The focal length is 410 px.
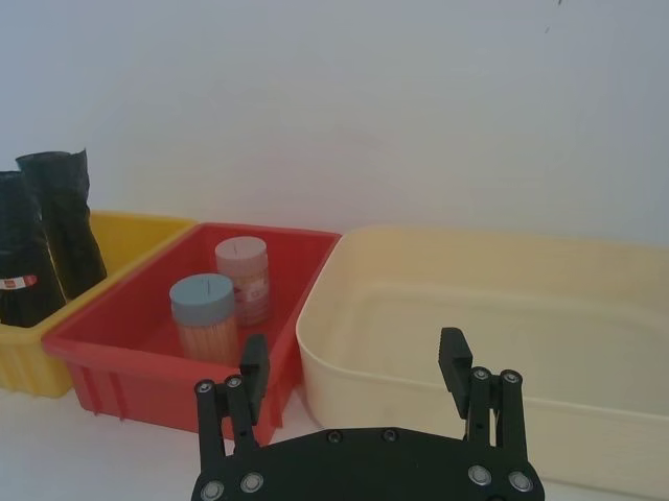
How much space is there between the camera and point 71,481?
0.904ft

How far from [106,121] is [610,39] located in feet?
1.896

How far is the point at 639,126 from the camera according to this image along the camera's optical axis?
40.4 cm

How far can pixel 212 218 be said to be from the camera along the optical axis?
561 millimetres

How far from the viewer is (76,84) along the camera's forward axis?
517mm

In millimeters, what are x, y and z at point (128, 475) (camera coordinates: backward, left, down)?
(-280, 144, 155)

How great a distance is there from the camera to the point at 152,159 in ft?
1.784

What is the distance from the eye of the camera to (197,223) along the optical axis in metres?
0.506

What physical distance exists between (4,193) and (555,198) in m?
0.521

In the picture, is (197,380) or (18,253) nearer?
(197,380)

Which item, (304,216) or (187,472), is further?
(304,216)

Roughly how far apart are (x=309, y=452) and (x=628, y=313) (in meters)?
0.428

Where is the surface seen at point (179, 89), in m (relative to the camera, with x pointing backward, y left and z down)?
(-0.497, 0.191, -0.197)

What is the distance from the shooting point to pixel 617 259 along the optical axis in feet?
1.356

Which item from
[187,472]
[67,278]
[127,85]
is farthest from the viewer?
[127,85]

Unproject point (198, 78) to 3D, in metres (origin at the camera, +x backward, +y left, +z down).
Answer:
(-0.489, 0.166, -0.206)

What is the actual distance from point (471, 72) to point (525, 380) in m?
0.306

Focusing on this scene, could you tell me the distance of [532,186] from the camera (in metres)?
0.457

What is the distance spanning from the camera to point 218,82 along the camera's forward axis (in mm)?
489

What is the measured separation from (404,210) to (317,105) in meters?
0.162

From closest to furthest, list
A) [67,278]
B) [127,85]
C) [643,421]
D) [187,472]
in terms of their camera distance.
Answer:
[643,421] → [187,472] → [67,278] → [127,85]

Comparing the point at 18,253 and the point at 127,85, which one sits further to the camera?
the point at 127,85

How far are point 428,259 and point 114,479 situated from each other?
34.7 cm
